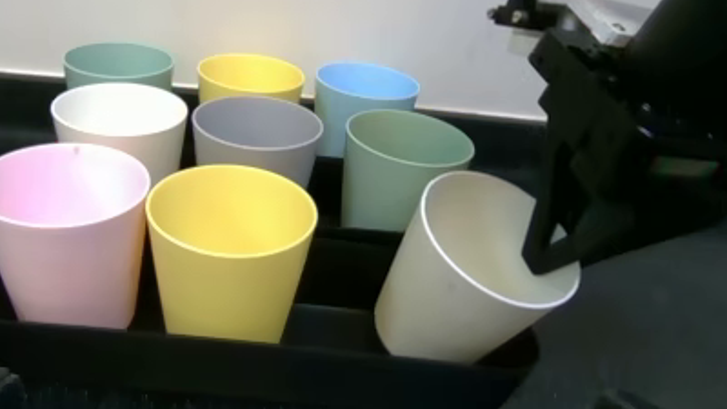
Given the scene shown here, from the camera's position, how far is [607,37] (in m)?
0.24

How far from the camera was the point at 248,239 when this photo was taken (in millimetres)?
318

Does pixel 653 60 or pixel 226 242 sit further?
pixel 226 242

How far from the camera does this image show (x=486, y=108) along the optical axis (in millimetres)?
541

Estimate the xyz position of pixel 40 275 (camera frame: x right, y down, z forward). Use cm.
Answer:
(-14.1, 3.1, 23.9)

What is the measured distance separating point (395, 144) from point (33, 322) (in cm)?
25.6

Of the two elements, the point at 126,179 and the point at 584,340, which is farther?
the point at 584,340

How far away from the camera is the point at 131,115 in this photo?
1.196 feet

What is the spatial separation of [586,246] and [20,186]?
25.3 centimetres

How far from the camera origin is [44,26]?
45.5cm

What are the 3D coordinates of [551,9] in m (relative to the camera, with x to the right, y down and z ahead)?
(0.078, -0.082, 0.270)

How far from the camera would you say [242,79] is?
467 millimetres

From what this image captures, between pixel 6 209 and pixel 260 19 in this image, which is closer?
pixel 6 209

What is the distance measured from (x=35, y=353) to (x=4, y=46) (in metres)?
0.32

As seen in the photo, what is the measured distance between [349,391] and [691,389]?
212 millimetres

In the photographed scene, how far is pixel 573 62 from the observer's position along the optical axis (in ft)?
0.74

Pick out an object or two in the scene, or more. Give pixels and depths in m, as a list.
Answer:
- cream cup [455, 279]: 0.257 m
- shallow black tray [249, 369]: 0.274 m
- pink cup [62, 235]: 0.230 m

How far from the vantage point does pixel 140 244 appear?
27.6cm
